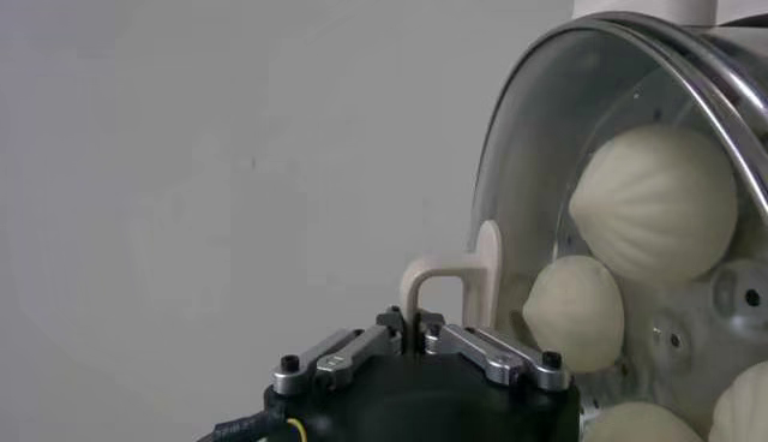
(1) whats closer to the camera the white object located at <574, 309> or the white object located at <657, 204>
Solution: The white object located at <657, 204>.
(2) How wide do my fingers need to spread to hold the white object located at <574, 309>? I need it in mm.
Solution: Approximately 60 mm.
